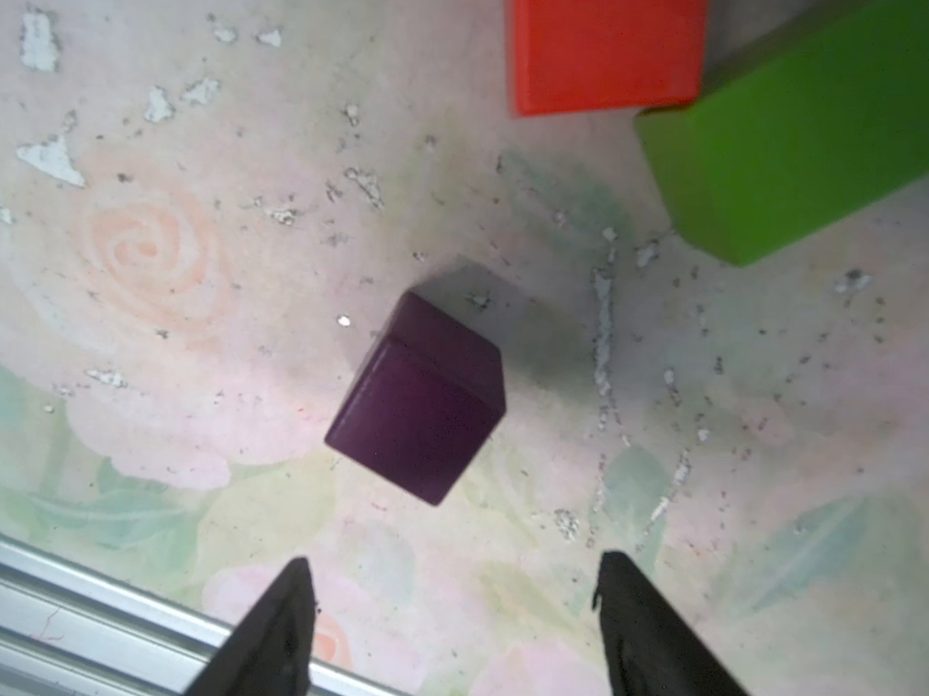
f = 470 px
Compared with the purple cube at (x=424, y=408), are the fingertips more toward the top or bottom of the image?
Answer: Bottom.
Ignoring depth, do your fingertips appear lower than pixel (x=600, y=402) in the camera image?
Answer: Yes.
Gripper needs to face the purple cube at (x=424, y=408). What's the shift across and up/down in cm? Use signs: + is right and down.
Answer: [-0.5, -2.6]
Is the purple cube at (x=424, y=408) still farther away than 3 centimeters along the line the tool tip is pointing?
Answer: No.
